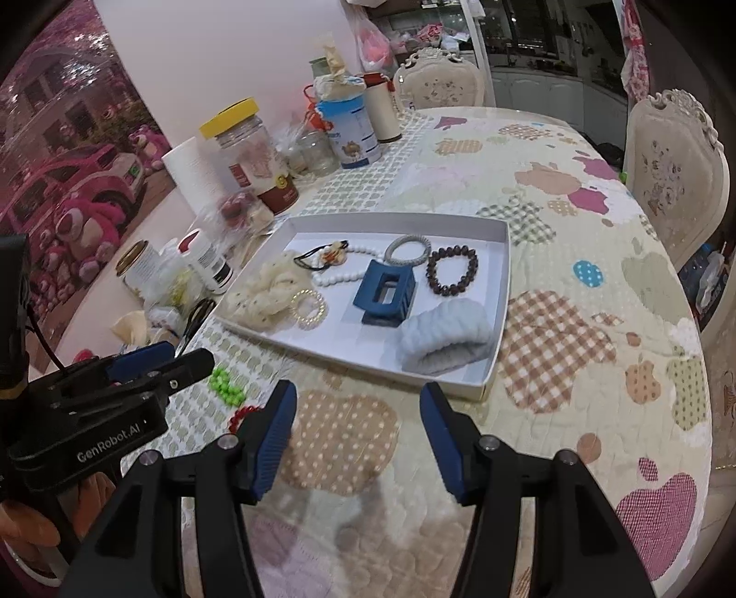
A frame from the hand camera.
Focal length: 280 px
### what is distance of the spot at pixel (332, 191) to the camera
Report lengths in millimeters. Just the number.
530

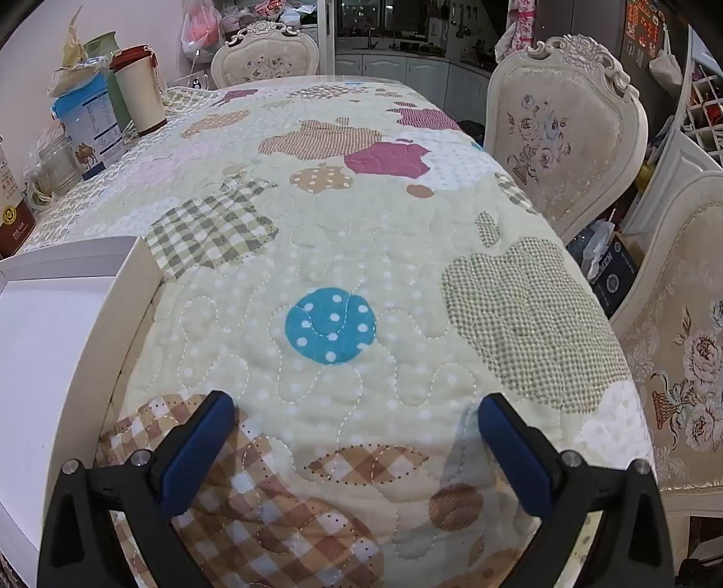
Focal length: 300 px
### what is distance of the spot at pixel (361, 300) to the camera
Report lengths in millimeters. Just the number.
142

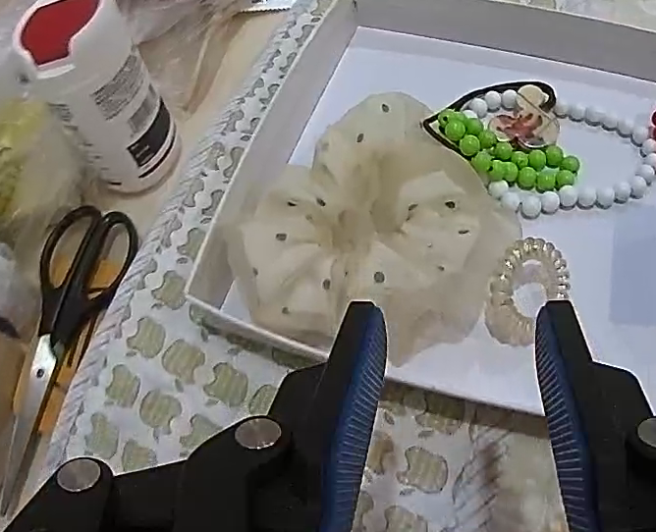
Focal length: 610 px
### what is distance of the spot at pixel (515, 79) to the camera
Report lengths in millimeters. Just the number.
311

